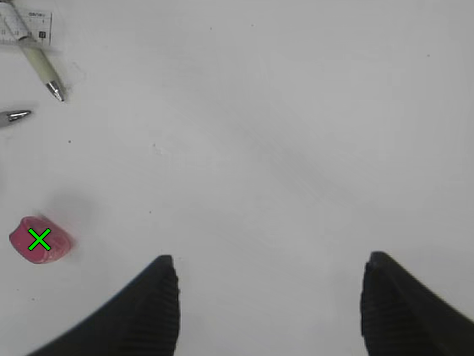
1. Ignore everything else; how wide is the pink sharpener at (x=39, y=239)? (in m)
Just about 0.039 m.
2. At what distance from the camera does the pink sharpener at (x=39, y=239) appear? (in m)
Approximately 0.310 m.
